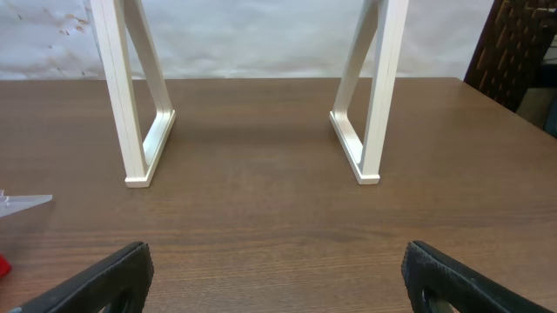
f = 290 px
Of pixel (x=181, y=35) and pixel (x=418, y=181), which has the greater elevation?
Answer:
pixel (x=181, y=35)
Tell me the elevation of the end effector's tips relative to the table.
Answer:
16.4 cm
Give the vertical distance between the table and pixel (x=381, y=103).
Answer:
10.2 cm
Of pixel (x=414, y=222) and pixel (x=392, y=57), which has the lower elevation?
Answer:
pixel (x=414, y=222)
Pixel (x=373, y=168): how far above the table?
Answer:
2.1 cm
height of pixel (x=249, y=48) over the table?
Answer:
6.0 cm
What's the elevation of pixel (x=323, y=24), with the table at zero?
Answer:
10.7 cm
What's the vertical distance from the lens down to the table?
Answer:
25.0 cm
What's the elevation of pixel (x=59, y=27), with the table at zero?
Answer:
9.7 cm
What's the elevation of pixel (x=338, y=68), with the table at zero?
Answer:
1.9 cm
